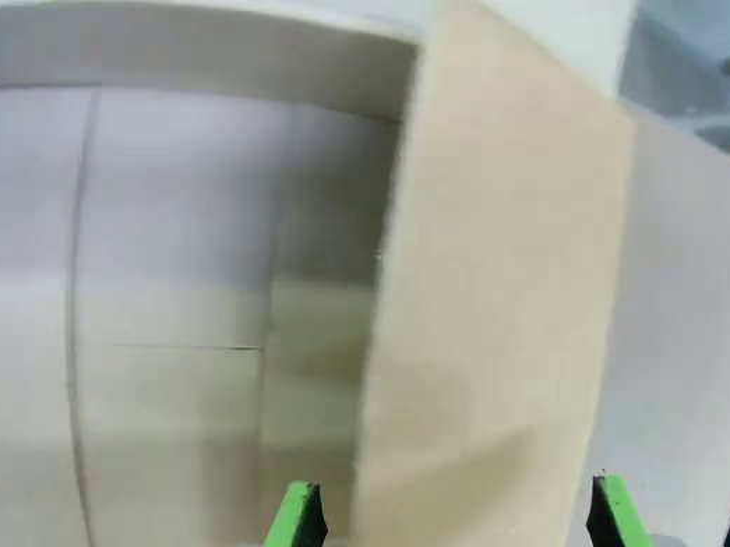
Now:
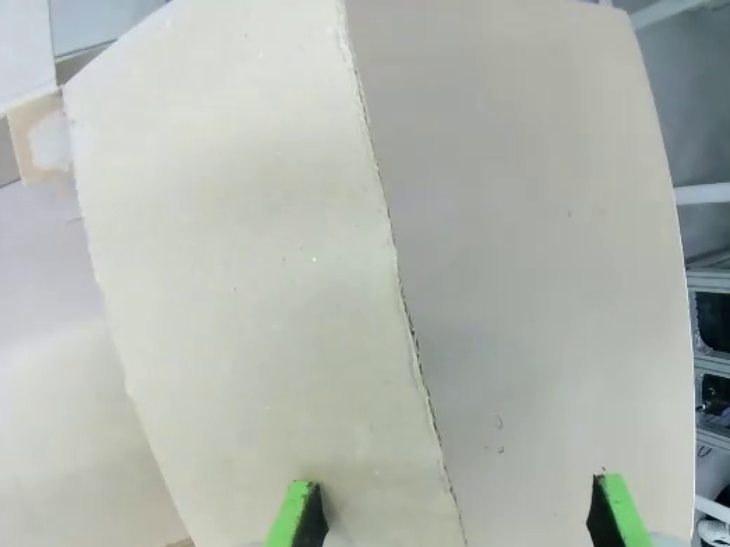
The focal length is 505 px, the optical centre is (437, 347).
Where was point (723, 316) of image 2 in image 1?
hidden
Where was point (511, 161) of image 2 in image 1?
[714, 287]
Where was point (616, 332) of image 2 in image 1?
[720, 434]
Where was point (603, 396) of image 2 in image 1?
[698, 480]
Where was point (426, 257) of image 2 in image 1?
[656, 339]
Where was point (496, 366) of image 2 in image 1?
[660, 436]
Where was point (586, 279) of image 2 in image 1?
[721, 389]
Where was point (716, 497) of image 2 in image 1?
out of view
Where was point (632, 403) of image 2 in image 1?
[709, 491]
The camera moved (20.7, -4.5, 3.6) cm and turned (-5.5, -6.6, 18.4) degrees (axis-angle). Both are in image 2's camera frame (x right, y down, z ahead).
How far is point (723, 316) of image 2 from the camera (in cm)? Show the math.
Same point in image 1: hidden, so can't triangulate
Estimated depth: about 164.7 cm
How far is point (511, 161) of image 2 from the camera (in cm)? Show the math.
Same point in image 1: (714, 287)
Lens distortion: too large to triangulate
Estimated depth: about 33.0 cm
